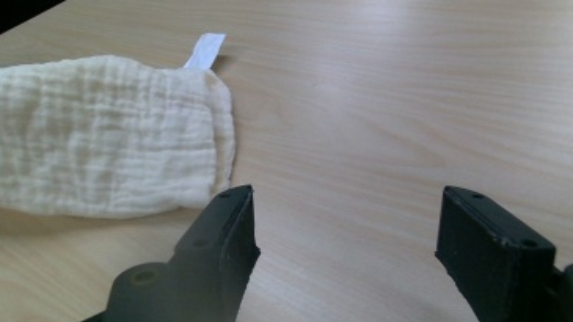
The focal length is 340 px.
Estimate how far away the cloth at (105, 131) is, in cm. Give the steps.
Physical size ≈ 9.0 cm
Edges: (96, 57), (116, 217)
Size in the image = √((116 - 96)² + (217 - 57)²) = 161 px
Distance = focal length × physical size / size in the image = 340 × 9.0 / 161 = 19.0 cm
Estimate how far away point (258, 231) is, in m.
0.170
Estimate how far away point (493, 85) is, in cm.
20.8
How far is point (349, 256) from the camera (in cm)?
15.3
